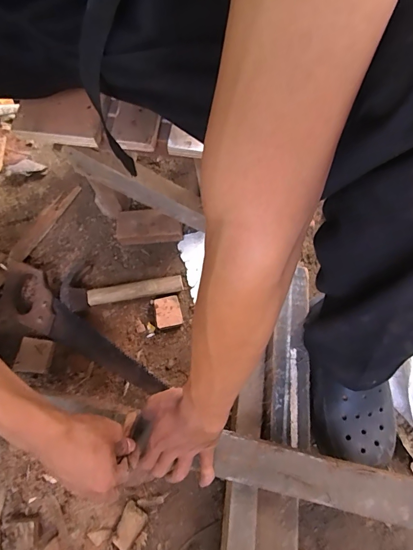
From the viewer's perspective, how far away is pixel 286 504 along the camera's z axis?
0.480 metres

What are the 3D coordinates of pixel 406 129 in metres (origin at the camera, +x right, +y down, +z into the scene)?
(0.094, -0.068, 0.168)

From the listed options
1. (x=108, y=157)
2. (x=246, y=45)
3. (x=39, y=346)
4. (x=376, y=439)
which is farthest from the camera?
(x=39, y=346)

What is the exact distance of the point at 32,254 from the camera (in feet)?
2.354

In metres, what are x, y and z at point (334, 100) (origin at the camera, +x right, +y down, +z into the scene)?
(0.061, -0.083, 0.172)

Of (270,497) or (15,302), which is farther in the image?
(15,302)

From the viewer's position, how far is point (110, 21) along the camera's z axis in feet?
1.023

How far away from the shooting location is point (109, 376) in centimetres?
62.2

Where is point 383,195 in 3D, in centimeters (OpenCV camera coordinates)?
(10.6, -4.7, 21.2)

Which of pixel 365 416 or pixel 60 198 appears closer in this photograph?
pixel 365 416

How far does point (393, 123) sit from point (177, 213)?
1.626 ft

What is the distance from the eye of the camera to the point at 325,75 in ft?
0.538

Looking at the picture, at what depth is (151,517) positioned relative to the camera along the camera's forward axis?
21.23 inches

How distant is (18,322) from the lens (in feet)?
2.139

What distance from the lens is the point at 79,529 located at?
0.552m

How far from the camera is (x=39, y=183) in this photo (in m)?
0.781

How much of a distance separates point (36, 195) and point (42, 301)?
0.254m

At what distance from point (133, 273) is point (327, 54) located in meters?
0.570

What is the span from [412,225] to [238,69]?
5.53 inches

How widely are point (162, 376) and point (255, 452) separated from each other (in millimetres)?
228

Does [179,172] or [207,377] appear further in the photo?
[179,172]

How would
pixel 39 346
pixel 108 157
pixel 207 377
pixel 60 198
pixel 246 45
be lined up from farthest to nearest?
pixel 60 198, pixel 39 346, pixel 108 157, pixel 207 377, pixel 246 45

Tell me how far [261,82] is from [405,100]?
2.60 inches
